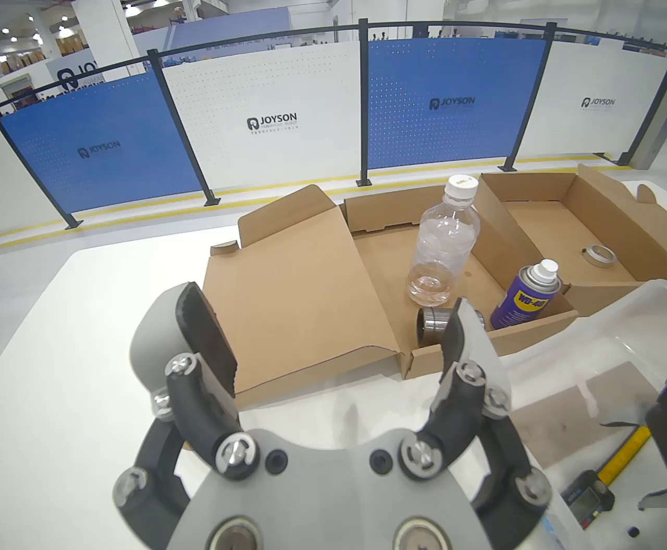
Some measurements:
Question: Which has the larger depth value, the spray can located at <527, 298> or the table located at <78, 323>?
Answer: The table

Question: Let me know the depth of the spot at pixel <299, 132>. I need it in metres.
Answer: 2.004 metres

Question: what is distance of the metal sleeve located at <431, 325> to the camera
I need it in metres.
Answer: 0.295 metres

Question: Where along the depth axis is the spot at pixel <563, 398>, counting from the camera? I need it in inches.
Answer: 10.5 inches

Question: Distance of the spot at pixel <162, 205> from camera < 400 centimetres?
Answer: Yes

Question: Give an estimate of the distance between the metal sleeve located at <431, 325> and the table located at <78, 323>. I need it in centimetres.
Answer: 56.6 centimetres

